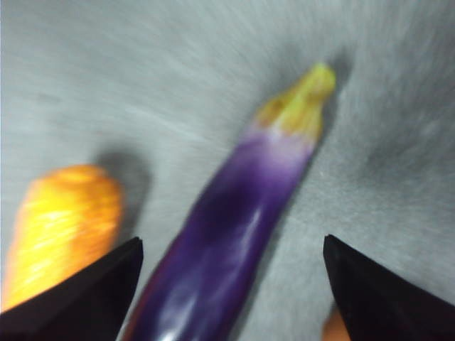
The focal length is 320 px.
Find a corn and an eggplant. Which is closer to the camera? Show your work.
Corn: pixel (57, 220), depth ~ 15.7 cm
Eggplant: pixel (227, 241), depth ~ 13.2 cm
Comparison: 13.2 < 15.7
Answer: eggplant
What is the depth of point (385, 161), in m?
0.161
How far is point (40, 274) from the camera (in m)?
0.160
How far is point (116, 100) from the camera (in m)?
0.192
